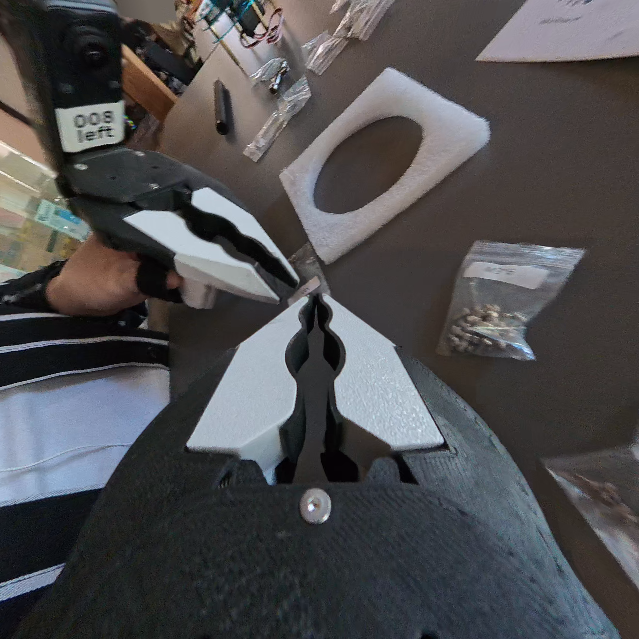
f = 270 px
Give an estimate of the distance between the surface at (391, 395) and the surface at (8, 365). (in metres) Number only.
0.263

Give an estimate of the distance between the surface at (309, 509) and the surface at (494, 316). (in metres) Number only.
0.109

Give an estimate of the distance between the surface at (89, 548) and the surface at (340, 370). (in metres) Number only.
0.066

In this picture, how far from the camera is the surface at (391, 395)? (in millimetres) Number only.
77

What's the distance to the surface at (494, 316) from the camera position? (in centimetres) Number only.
11.7

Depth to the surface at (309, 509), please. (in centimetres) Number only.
5.2

